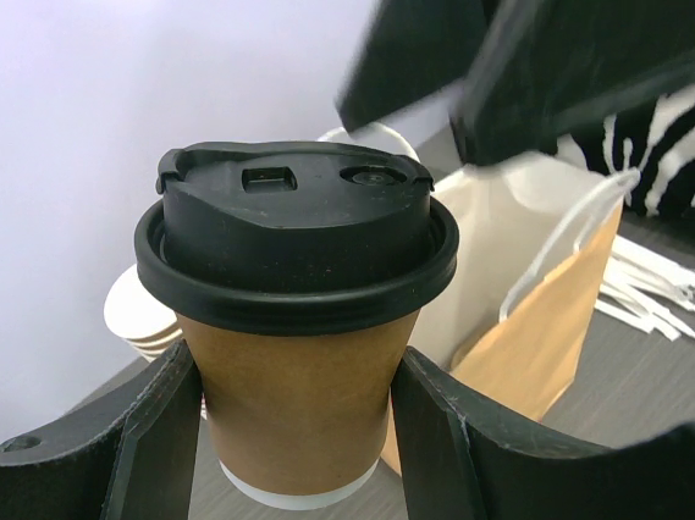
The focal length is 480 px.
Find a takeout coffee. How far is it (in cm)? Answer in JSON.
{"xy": [298, 256], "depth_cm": 9.6}
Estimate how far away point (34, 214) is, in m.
0.56
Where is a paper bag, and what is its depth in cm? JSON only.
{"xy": [505, 328], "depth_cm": 29.1}
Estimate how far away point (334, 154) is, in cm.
13.7
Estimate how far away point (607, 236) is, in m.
0.34
